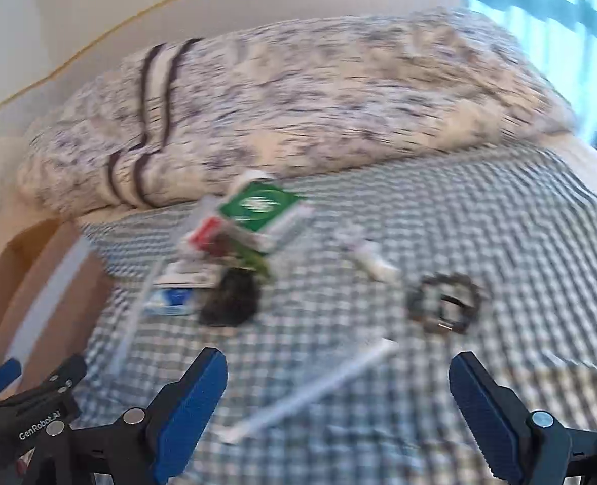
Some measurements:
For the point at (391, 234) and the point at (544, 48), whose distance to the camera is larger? The point at (544, 48)
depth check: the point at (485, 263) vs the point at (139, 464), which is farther The point at (485, 263)
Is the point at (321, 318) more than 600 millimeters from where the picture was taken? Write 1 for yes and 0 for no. 0
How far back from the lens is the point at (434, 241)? 342 millimeters
